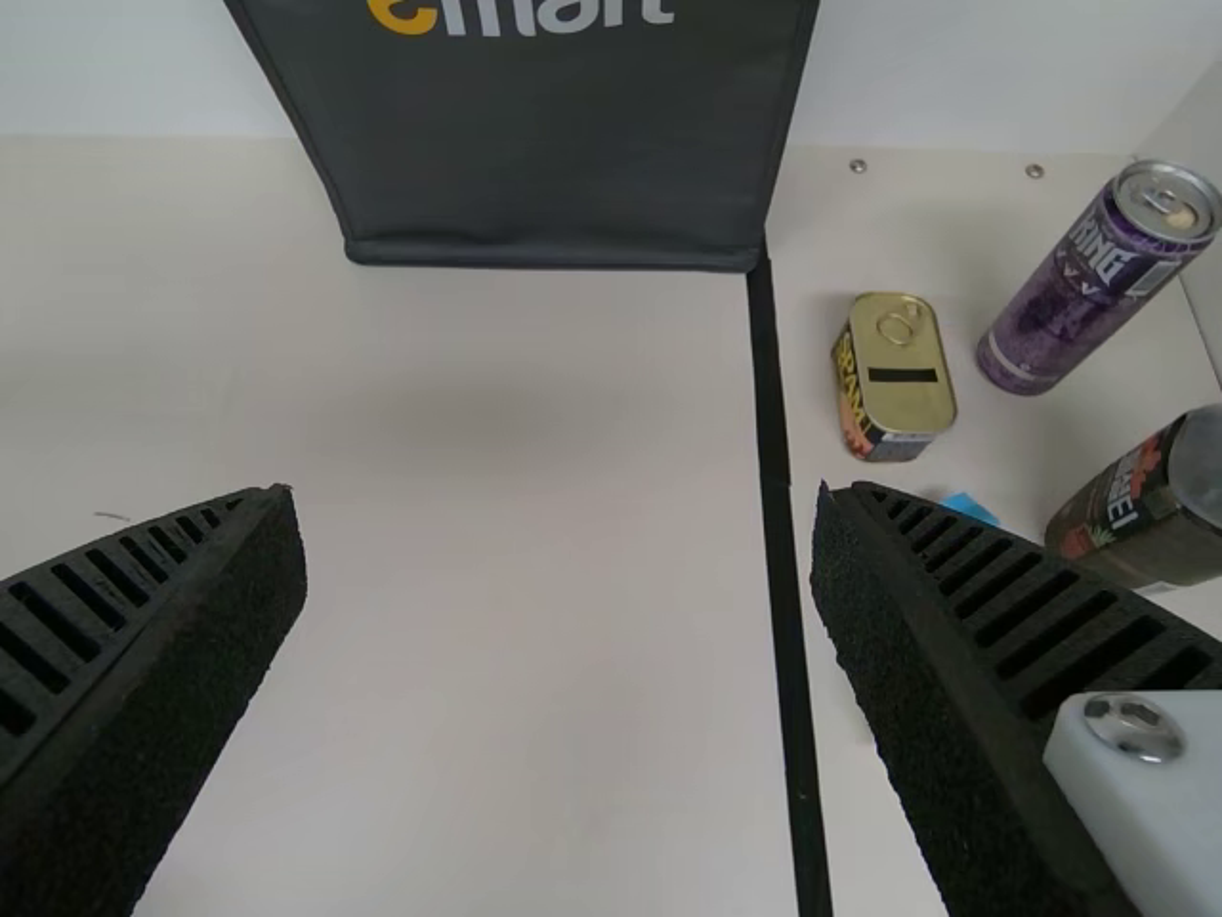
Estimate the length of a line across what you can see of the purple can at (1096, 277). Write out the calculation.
True size ≈ 5.7 cm
Opposite edges: (1059, 240), (1132, 313)
Size in the image = √((1132 − 1059)² + (313 − 240)²) = 103 px
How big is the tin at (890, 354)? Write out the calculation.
True size ≈ 11.0 cm
Opposite edges: (883, 293), (903, 462)
Size in the image = √((903 − 883)² + (462 − 293)²) = 170 px
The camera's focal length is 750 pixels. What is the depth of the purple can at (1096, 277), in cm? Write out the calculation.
Distance from the camera = focal length × true size / size in the image = 750 × 5.7 / 103 = 41.5 cm
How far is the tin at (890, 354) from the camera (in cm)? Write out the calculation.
Distance from the camera = focal length × true size / size in the image = 750 × 11.0 / 170 = 48.5 cm
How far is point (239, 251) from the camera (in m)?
0.546
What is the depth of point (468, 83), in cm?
41.0
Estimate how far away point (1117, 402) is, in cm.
50.8
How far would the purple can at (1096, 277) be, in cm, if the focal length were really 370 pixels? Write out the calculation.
Distance from the camera = focal length × true size / size in the image = 370 × 5.7 / 103 = 20.5 cm
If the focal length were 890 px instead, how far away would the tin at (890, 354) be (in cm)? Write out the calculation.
Distance from the camera = focal length × true size / size in the image = 890 × 11.0 / 170 = 57.6 cm
